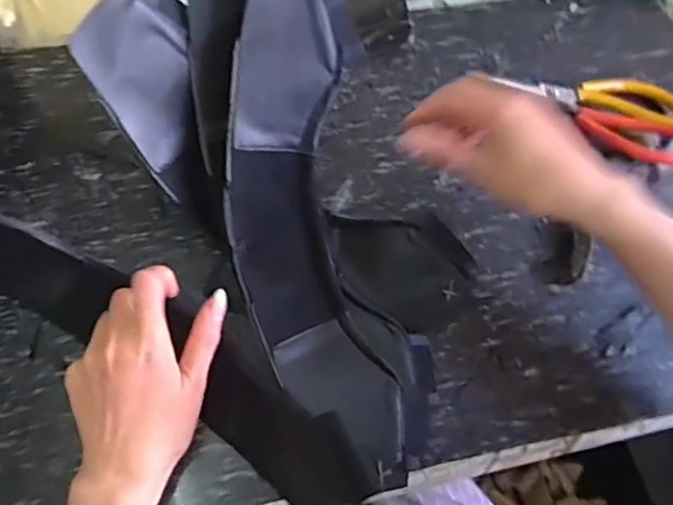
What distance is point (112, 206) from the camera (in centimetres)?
46.4

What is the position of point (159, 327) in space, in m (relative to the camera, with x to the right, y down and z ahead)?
(-0.108, 0.046, 0.358)

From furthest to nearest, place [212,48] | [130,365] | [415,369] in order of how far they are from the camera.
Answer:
[415,369] > [212,48] > [130,365]

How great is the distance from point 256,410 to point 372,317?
116 mm

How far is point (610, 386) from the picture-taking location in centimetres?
48.3

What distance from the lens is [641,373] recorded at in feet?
1.61

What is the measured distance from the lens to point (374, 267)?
1.524ft

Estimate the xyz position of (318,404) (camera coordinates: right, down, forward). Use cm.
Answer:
(-1.3, 10.2, 40.8)

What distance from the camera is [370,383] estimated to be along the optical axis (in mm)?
416

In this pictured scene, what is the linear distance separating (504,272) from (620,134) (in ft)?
0.55

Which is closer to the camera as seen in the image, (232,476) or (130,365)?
(130,365)

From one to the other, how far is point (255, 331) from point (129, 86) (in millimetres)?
187

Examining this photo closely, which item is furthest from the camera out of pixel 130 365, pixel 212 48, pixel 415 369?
pixel 415 369

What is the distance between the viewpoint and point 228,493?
40.3 centimetres

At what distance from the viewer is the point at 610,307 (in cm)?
50.7

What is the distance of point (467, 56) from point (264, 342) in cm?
34.8

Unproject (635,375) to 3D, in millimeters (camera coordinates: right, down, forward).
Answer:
(227, 94, 490)

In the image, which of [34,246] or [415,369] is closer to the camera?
[34,246]

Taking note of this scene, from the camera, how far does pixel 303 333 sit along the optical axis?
430 millimetres

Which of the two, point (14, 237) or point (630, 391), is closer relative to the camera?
point (14, 237)

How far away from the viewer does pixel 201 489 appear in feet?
1.33

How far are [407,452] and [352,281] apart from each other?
12.8cm

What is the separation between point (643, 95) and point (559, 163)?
0.26 m
